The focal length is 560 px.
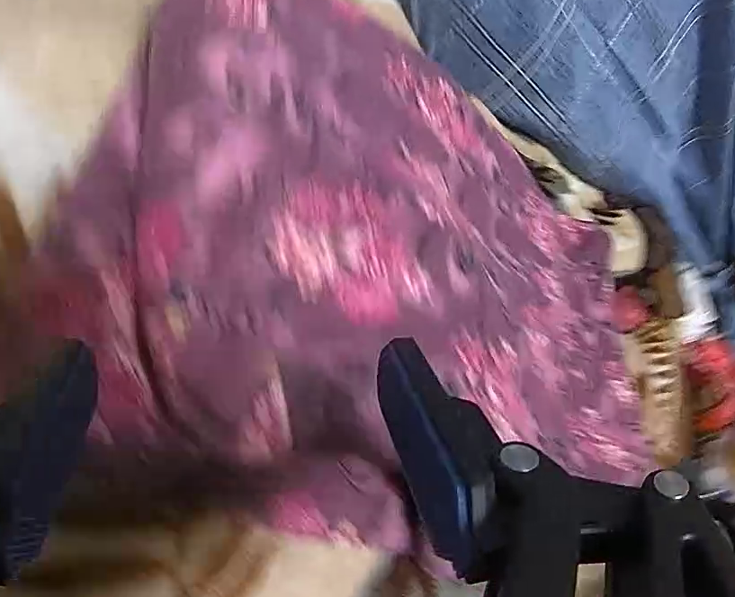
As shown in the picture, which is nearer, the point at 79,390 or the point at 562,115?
the point at 79,390

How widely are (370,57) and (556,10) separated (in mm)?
273

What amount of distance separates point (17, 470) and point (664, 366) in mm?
732

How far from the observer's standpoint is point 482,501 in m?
0.083

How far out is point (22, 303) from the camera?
0.126 meters

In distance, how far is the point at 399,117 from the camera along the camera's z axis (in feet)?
0.884

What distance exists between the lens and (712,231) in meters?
0.774

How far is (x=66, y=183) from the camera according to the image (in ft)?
0.477

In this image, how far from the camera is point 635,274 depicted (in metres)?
0.637

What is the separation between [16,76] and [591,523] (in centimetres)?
18.2

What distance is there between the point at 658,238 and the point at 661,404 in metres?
0.203

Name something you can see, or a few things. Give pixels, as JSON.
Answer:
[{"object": "purple-pink floral cloth", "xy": [302, 210]}]

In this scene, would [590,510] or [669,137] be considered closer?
[590,510]

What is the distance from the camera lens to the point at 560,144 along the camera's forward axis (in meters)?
0.528

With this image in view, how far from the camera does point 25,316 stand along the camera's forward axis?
0.410 feet

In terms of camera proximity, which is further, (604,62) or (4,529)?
(604,62)

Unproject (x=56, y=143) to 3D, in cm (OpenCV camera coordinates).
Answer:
(-9.4, -4.6, 14.5)

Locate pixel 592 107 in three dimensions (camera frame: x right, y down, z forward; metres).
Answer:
(0.238, -0.180, 0.512)
